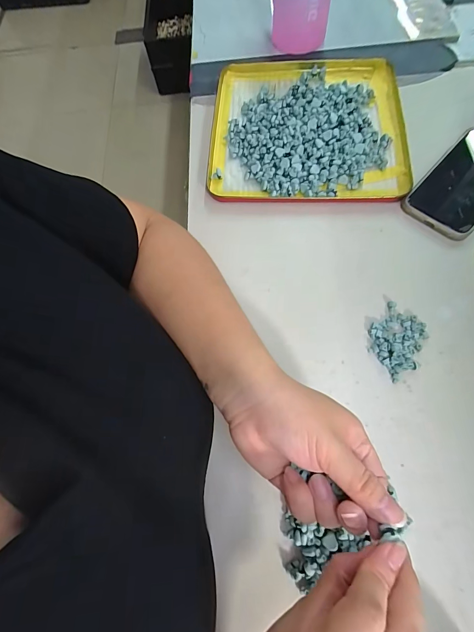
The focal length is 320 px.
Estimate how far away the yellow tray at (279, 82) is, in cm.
41.2
